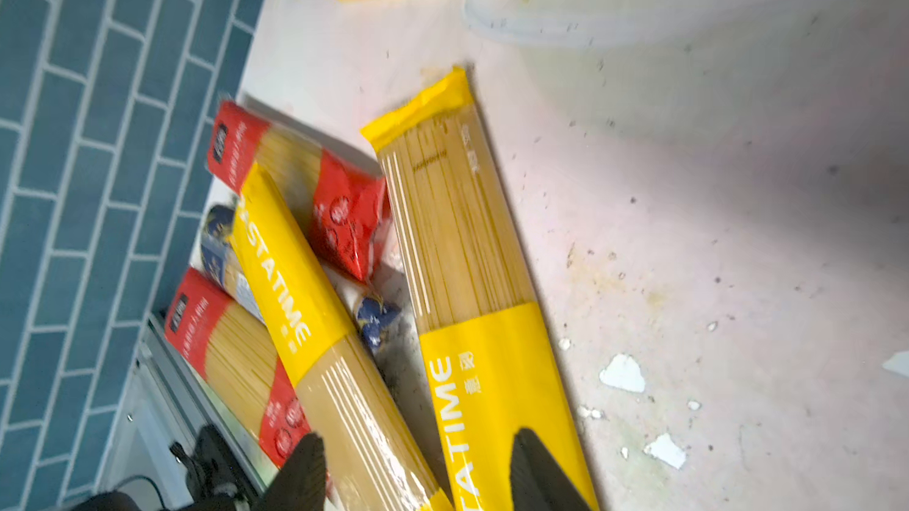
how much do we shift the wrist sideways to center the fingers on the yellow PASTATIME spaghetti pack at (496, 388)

From here, 51 mm right.

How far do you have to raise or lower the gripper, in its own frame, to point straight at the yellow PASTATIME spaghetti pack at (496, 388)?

You'd move 101 mm down.

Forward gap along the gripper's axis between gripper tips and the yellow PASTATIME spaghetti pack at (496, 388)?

The yellow PASTATIME spaghetti pack at (496, 388): 107 mm.

